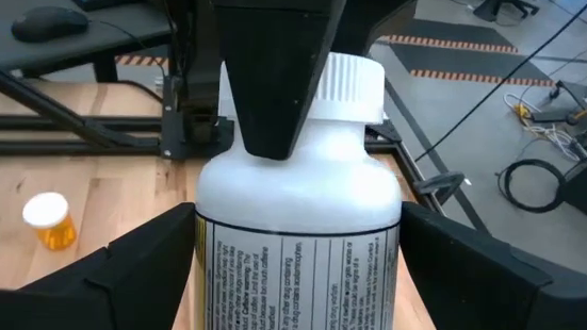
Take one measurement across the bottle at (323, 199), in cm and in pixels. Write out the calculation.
Physical span ≈ 5.7 cm
Endpoints: (196, 199), (401, 199)
Apparent span = 401 - 196 = 205 px
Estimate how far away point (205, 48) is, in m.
0.44
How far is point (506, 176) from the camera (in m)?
1.85
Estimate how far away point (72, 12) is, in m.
0.63
